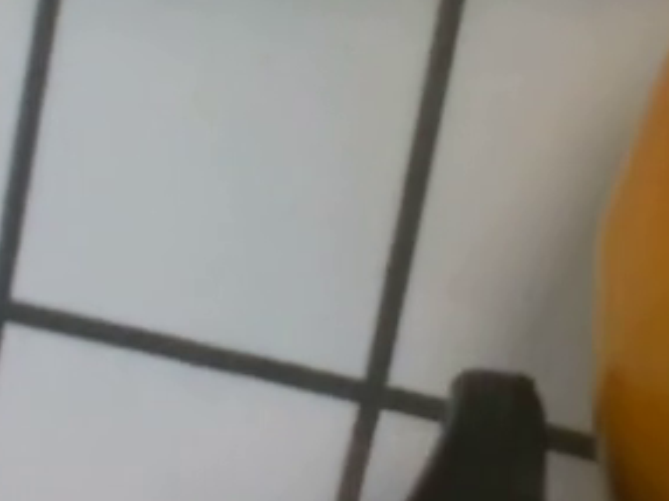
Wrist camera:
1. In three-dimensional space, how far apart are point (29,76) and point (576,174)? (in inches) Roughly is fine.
2 inches
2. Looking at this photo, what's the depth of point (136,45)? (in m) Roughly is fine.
0.14 metres
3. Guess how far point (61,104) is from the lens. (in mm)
148 millimetres
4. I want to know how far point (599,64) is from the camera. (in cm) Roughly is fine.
13 centimetres
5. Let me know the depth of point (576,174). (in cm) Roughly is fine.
14 centimetres
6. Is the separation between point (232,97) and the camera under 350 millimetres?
yes
